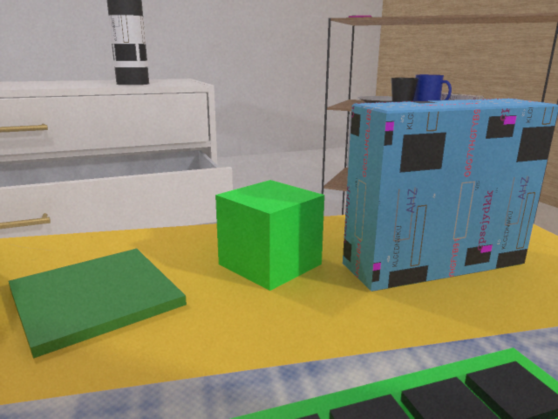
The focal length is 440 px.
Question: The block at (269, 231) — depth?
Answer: ~17.3cm

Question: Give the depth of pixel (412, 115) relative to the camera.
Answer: ~16.0cm

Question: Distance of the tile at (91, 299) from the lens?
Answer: ~16.7cm

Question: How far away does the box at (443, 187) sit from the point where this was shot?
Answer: ~17.6cm

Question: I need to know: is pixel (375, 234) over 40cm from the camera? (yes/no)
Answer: no

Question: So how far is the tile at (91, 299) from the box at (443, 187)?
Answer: ~14.5cm

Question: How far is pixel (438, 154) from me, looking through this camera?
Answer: ~17.0cm

